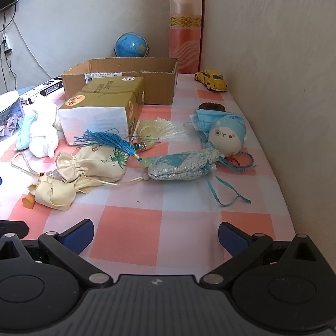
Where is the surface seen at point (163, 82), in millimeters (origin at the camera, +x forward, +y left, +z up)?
(314, 6, 148)

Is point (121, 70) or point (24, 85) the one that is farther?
point (24, 85)

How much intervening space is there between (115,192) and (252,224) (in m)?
0.14

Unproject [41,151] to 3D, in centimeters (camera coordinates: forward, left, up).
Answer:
(22.0, 16.8, 2.5)

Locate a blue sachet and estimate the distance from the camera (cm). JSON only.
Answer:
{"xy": [183, 166], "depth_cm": 18.5}

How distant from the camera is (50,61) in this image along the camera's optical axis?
1.13 metres

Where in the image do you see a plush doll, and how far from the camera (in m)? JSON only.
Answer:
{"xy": [228, 134], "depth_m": 0.212}

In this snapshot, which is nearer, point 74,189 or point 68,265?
point 68,265

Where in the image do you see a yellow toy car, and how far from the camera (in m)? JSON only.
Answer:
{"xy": [211, 79], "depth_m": 0.418}

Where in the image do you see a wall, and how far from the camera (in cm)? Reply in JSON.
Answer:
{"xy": [306, 103], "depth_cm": 16.5}

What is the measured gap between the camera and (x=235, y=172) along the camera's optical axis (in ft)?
0.72

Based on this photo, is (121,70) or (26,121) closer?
(26,121)

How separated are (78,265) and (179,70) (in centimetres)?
95.8

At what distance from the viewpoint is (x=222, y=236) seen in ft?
0.43

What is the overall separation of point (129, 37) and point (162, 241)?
3.831ft

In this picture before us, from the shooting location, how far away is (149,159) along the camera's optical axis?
0.21 metres

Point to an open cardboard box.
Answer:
(123, 72)

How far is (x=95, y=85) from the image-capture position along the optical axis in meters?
0.27

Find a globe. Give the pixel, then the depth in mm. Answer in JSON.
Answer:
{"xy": [131, 46], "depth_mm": 959}

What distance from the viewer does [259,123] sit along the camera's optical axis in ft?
0.94

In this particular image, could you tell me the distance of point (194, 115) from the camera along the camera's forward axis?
257 mm

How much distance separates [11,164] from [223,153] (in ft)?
0.97

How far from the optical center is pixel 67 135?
239mm
